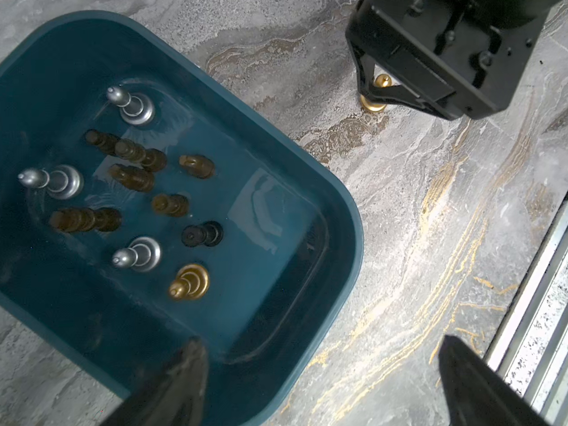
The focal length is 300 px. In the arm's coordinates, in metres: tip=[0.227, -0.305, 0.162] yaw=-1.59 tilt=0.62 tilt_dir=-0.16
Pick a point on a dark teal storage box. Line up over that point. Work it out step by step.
Dark teal storage box: at (283, 265)
Where the gripper would land: (308, 282)
Gap right in the picture ≈ -0.020 m
Gap up in the picture ≈ 0.013 m
Picture right, in the arm's axes = (cos(yaw), sin(yaw)) = (cos(-1.59), sin(-1.59)) = (-0.019, -1.000)
Picture up, in the arm's axes = (-sin(yaw), cos(yaw)) = (1.000, -0.019)
Move = gap right · picture right + gap up · picture up = -0.020 · (-0.019, -1.000) + 0.013 · (1.000, -0.019) = (0.013, 0.020) m
Target = tip + move = (0.227, -0.305) + (0.013, 0.020) = (0.240, -0.285) m
Distance to move = √(0.013² + 0.020²) = 0.024 m
Lined up before the move (within 0.02 m)? 0.024 ≥ 0.02, so no
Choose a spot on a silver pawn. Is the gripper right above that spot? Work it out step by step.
Silver pawn: at (133, 102)
Where the gripper would land: (308, 282)
Gap right in the picture ≈ -0.131 m
Gap up in the picture ≈ 0.126 m
Picture right, in the arm's axes = (cos(yaw), sin(yaw)) = (cos(-1.59), sin(-1.59)) = (-0.019, -1.000)
Picture up, in the arm's axes = (-sin(yaw), cos(yaw)) = (1.000, -0.019)
Move = gap right · picture right + gap up · picture up = -0.131 · (-0.019, -1.000) + 0.126 · (1.000, -0.019) = (0.128, 0.129) m
Target = tip + move = (0.227, -0.305) + (0.128, 0.129) = (0.355, -0.176) m
Distance to move = √(0.128² + 0.129²) = 0.182 m
Lined up (within 0.02 m)? 0.182 ≥ 0.02, so no
